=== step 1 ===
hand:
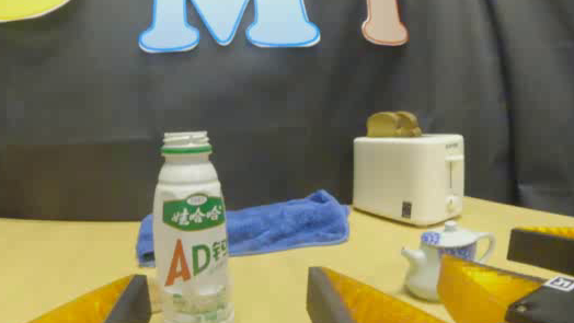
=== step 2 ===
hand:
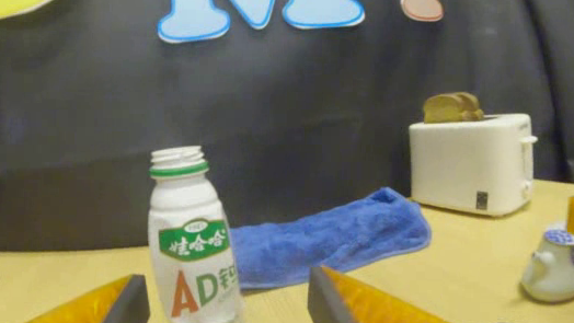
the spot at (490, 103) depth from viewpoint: 72 centimetres
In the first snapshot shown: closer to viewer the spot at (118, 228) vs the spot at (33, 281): the spot at (33, 281)
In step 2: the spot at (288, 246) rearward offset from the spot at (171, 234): 24 centimetres
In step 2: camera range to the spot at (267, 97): 57 centimetres
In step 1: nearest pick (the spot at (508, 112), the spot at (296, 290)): the spot at (296, 290)
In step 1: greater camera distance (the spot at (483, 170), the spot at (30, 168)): the spot at (483, 170)
